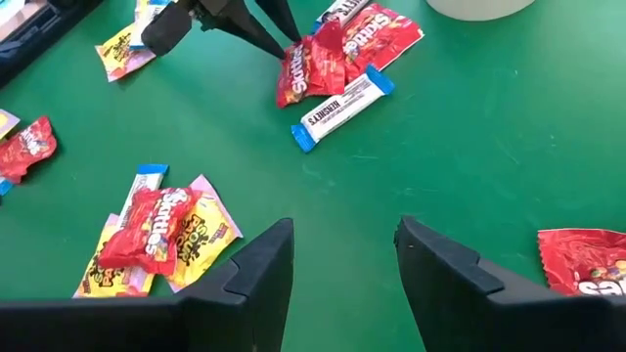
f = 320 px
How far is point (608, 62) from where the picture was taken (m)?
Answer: 0.238 metres
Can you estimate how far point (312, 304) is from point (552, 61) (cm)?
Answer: 26.6 centimetres
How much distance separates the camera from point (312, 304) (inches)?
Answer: 9.1 inches
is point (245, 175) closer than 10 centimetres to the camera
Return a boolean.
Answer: false
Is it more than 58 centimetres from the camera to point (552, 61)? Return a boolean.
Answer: false
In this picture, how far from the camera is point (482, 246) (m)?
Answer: 0.214 metres
